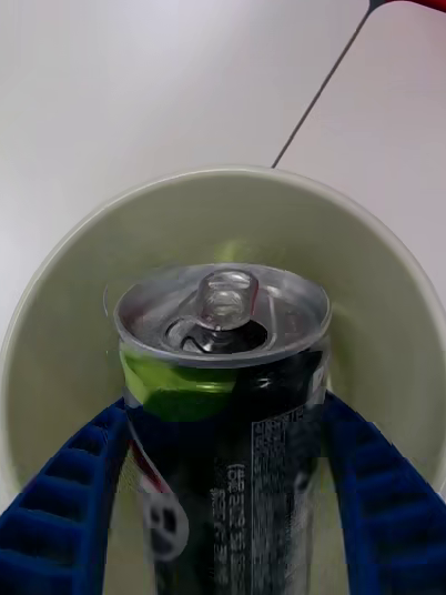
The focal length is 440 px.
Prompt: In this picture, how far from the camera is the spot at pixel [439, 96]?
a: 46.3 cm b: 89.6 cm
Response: a

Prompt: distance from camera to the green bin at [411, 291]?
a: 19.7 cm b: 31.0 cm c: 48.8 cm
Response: a

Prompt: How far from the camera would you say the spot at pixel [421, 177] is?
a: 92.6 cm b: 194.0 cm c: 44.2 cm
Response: c

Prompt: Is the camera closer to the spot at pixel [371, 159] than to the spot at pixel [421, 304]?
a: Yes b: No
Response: b

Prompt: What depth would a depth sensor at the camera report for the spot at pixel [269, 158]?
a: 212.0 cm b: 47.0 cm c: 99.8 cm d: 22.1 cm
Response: b

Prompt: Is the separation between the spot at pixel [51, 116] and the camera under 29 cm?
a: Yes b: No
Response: b

